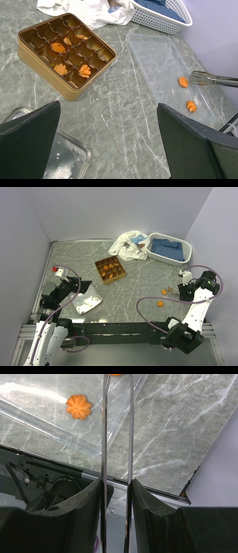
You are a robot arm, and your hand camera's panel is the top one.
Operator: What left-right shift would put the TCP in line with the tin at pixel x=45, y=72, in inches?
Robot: 6.0 in left.
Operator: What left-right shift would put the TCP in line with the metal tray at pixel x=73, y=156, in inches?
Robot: 3.1 in left.
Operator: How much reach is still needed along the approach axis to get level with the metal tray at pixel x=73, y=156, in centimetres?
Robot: 3.3 cm.
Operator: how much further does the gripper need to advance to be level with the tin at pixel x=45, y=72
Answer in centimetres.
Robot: 18.4 cm.
